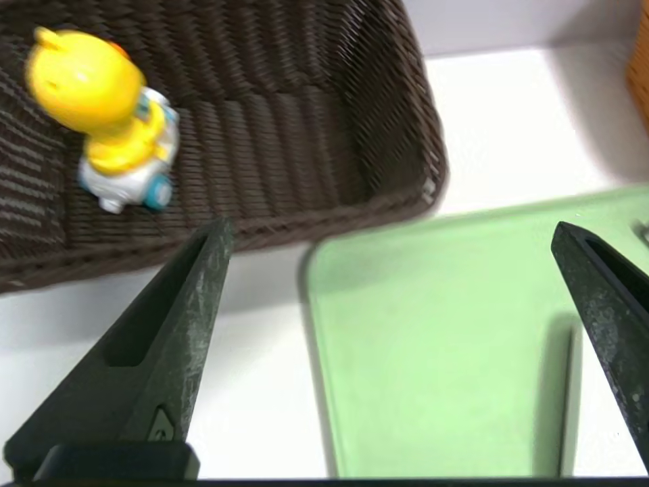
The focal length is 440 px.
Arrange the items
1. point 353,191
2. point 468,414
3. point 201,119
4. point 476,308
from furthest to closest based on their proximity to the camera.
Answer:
point 201,119 > point 353,191 > point 476,308 > point 468,414

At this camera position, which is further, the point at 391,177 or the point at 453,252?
the point at 453,252

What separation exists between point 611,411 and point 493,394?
0.072 m

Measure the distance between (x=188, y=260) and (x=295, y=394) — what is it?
222 millimetres

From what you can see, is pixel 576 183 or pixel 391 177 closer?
pixel 391 177

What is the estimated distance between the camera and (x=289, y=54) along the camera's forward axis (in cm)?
35.3

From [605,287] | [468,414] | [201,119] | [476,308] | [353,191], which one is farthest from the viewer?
[201,119]

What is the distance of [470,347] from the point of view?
307 mm

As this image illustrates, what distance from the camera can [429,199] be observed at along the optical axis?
9.61 inches

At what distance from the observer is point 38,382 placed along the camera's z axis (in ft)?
1.018

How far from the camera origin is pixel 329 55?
357mm

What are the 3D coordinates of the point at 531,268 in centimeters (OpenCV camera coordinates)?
(16.1, 1.9, 32.7)

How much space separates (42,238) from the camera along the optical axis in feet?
1.034

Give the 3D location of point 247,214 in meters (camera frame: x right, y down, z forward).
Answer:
(-0.059, -0.022, 0.343)

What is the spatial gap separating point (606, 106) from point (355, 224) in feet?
1.018

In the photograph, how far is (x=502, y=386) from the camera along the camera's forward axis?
29.6 cm

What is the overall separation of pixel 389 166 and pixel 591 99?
23.3 centimetres

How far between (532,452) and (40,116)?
430 mm

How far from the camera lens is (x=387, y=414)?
0.960ft

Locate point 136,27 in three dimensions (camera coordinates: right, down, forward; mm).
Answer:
(-130, -150, 312)

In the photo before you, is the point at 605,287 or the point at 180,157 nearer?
the point at 605,287

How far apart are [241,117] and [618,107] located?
13.56 inches

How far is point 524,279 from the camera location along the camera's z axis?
0.324 meters
